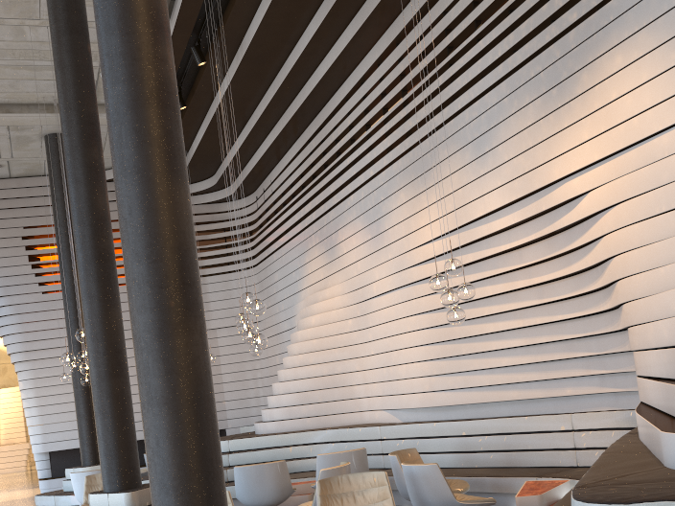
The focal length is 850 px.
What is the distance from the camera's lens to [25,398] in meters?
16.4

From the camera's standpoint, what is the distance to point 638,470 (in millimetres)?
3689

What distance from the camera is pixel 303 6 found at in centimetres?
997

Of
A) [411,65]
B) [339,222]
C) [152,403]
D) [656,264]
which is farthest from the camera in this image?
[339,222]

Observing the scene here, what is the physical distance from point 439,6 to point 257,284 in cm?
847

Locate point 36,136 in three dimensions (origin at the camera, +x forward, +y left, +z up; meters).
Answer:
(13.97, 4.78, 1.82)

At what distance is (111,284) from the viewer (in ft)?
27.9

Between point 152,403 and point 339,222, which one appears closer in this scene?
point 152,403

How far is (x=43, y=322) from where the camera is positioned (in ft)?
53.9

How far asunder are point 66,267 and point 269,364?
419 cm

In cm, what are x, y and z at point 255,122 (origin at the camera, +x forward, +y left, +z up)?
(1322, 124, 196)

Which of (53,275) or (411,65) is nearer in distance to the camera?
(411,65)

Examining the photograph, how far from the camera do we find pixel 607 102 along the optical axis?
6.23 meters

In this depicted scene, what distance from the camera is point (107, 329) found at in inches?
330

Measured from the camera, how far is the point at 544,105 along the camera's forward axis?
699 cm

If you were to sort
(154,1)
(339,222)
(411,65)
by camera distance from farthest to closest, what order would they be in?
1. (339,222)
2. (411,65)
3. (154,1)

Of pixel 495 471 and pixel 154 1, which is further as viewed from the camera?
pixel 495 471

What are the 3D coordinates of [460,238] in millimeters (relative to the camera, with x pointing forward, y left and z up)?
(8534, -1241, 145)

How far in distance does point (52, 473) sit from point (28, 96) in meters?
7.85

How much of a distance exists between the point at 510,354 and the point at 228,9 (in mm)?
5287

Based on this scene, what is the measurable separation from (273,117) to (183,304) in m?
9.13

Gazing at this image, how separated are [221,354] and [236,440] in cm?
519

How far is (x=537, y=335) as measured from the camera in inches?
318
